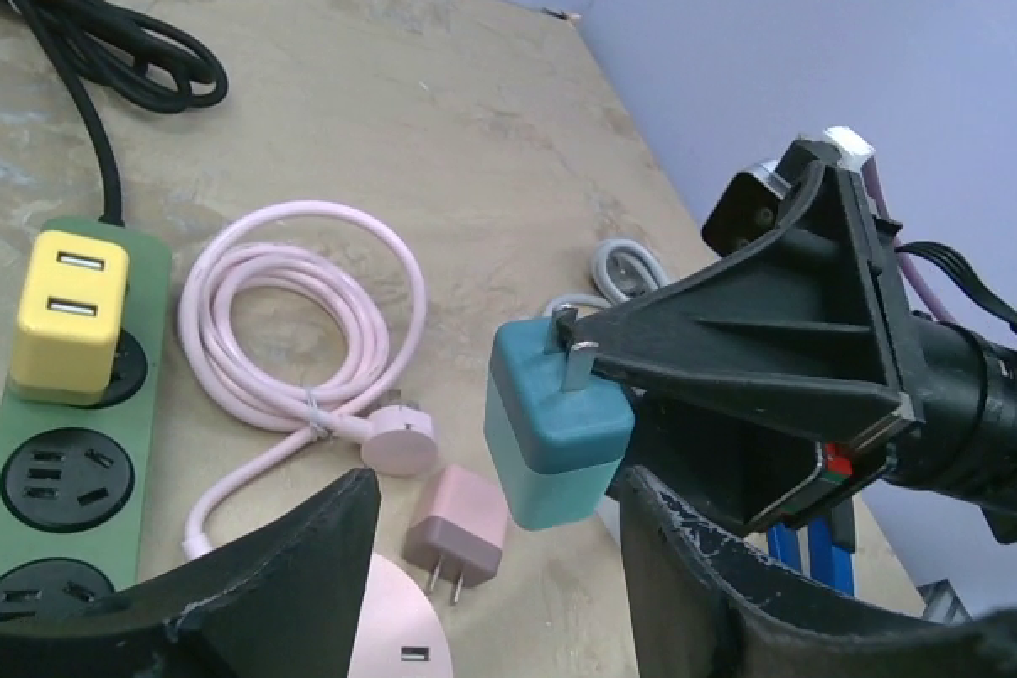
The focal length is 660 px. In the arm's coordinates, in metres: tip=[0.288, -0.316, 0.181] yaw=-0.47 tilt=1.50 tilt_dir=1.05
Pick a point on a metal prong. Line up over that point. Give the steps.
Metal prong: at (583, 354)
Where the gripper would land: (267, 647)
Offset right in the image ~ 0.011 m
Offset up in the image ~ 0.029 m
Image right, in the arm's axes = (cos(yaw), sin(yaw)) = (cos(-0.47), sin(-0.47)) = (0.892, -0.453)
Image up, in the arm's axes = (-sin(yaw), cos(yaw)) = (0.453, 0.892)
Move = offset right * image right + offset up * image up = 0.011 * (0.892, -0.453) + 0.029 * (0.453, 0.892) = (0.023, 0.021) m
Target = tip + move = (0.288, -0.316) + (0.023, 0.021) = (0.311, -0.295) m
Length of the move = sqrt(0.023**2 + 0.021**2) = 0.031 m
Lined up before the move (within 0.02 m)? 0.031 >= 0.02, so no
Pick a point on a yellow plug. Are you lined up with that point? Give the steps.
Yellow plug: at (78, 275)
Where the gripper would land: (267, 647)
Offset right in the image ~ -0.103 m
Offset up in the image ~ 0.078 m
Image right, in the arm's axes = (cos(yaw), sin(yaw)) = (cos(-0.47), sin(-0.47)) = (0.892, -0.453)
Image up, in the arm's axes = (-sin(yaw), cos(yaw)) = (0.453, 0.892)
Move = offset right * image right + offset up * image up = -0.103 * (0.892, -0.453) + 0.078 * (0.453, 0.892) = (-0.057, 0.116) m
Target = tip + move = (0.288, -0.316) + (-0.057, 0.116) = (0.231, -0.200) m
Length of the move = sqrt((-0.057)**2 + 0.116**2) = 0.129 m
Lined up (within 0.02 m)? 0.129 >= 0.02, so no
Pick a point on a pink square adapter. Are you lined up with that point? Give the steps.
Pink square adapter: at (455, 539)
Where the gripper would land: (267, 647)
Offset right in the image ~ 0.065 m
Offset up in the image ~ 0.052 m
Image right, in the arm's axes = (cos(yaw), sin(yaw)) = (cos(-0.47), sin(-0.47)) = (0.892, -0.453)
Image up, in the arm's axes = (-sin(yaw), cos(yaw)) = (0.453, 0.892)
Move = offset right * image right + offset up * image up = 0.065 * (0.892, -0.453) + 0.052 * (0.453, 0.892) = (0.082, 0.017) m
Target = tip + move = (0.288, -0.316) + (0.082, 0.017) = (0.370, -0.299) m
Length of the move = sqrt(0.082**2 + 0.017**2) = 0.084 m
Lined up (within 0.02 m)? 0.084 >= 0.02, so no
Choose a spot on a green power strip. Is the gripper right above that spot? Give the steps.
Green power strip: at (108, 547)
Where the gripper would land: (267, 647)
Offset right in the image ~ -0.065 m
Offset up in the image ~ 0.015 m
Image right, in the arm's axes = (cos(yaw), sin(yaw)) = (cos(-0.47), sin(-0.47)) = (0.892, -0.453)
Image up, in the arm's axes = (-sin(yaw), cos(yaw)) = (0.453, 0.892)
Move = offset right * image right + offset up * image up = -0.065 * (0.892, -0.453) + 0.015 * (0.453, 0.892) = (-0.051, 0.043) m
Target = tip + move = (0.288, -0.316) + (-0.051, 0.043) = (0.237, -0.273) m
Length of the move = sqrt((-0.051)**2 + 0.043**2) = 0.067 m
Lined up (within 0.02 m)? 0.067 >= 0.02, so no
